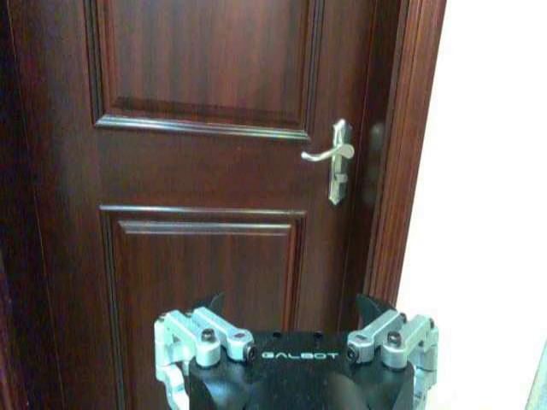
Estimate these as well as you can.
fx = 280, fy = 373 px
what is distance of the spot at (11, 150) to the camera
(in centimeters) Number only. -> 52.3
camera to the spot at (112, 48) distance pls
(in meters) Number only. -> 0.554
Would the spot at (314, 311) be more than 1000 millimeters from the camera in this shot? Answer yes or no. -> no
